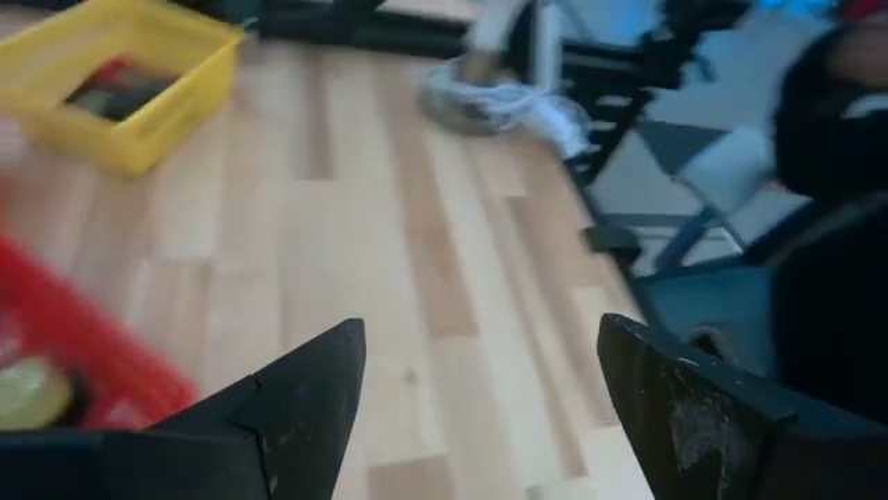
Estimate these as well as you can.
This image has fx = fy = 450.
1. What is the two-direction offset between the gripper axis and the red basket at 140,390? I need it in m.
Go 0.164 m left and 0.085 m down.
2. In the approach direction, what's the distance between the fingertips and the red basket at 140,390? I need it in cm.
The red basket at 140,390 is 8.9 cm ahead.
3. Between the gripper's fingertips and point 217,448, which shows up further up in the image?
In the image, the gripper's fingertips appear further up.
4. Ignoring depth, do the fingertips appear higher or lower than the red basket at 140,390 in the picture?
In the picture, the fingertips appear higher than the red basket at 140,390.
